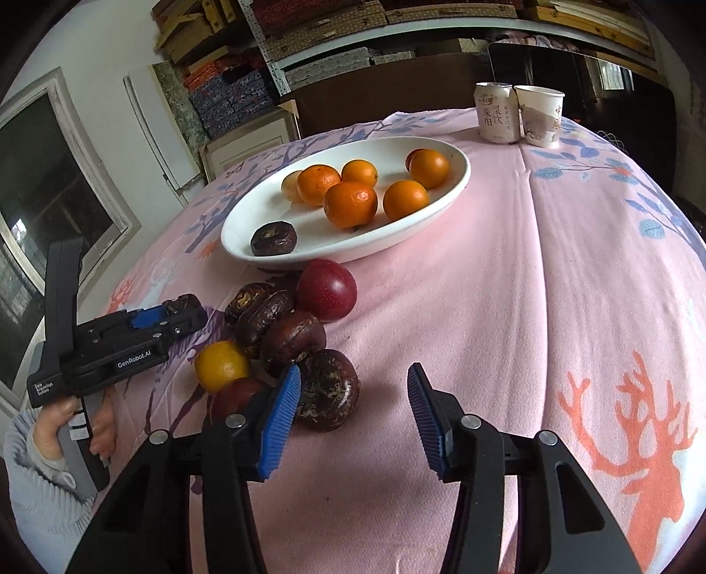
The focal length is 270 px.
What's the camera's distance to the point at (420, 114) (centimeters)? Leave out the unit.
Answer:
46.6
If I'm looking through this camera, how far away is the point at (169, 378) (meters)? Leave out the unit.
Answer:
0.188
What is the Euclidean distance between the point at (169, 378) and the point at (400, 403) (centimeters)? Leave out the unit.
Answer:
19.3
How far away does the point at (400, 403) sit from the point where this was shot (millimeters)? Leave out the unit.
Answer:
127
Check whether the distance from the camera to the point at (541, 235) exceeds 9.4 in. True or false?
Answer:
false
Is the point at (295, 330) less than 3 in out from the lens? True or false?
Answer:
false
